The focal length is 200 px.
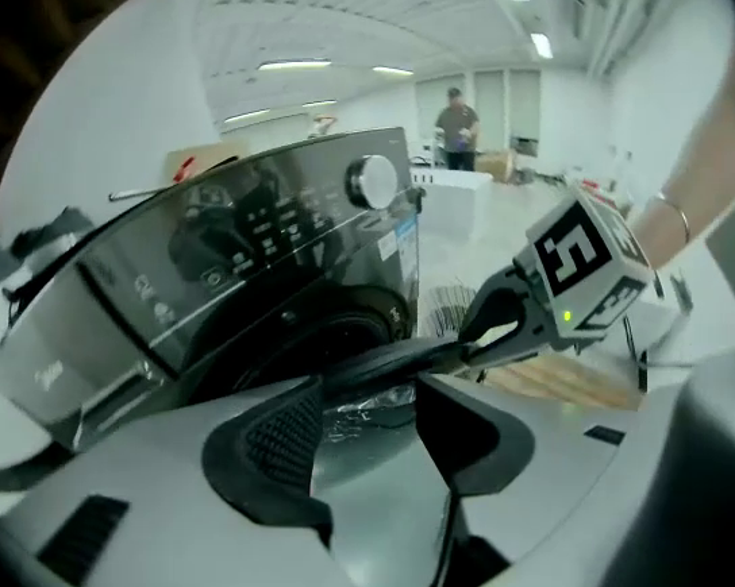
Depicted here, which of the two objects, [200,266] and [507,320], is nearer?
[200,266]

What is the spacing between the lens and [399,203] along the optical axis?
0.963 ft

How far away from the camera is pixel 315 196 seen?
0.191 meters

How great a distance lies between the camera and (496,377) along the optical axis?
835mm

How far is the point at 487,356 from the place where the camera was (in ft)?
0.668

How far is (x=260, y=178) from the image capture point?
0.485ft

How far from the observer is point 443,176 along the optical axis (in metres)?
1.958

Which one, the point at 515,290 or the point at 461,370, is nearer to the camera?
the point at 515,290

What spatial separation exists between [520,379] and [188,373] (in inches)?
45.44

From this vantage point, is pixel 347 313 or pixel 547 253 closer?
pixel 547 253

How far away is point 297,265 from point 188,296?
10.6cm

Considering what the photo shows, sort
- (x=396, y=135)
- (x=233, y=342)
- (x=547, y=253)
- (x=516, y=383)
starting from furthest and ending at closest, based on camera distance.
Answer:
1. (x=516, y=383)
2. (x=396, y=135)
3. (x=233, y=342)
4. (x=547, y=253)

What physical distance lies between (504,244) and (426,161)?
294.6 cm

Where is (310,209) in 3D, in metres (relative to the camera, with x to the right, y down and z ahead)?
(-0.058, -0.084, 0.192)

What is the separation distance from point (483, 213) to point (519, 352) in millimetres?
2447

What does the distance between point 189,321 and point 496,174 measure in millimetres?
4995

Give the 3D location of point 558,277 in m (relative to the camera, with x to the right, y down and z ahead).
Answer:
(0.142, -0.009, 0.119)

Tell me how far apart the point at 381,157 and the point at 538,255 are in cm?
20.1

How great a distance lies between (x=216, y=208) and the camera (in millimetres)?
133

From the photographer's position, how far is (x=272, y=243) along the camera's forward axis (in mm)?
176

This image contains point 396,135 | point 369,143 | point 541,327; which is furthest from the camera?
point 396,135

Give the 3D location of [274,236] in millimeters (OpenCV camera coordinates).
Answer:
(-87, -52, 176)

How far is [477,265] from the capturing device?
1788mm
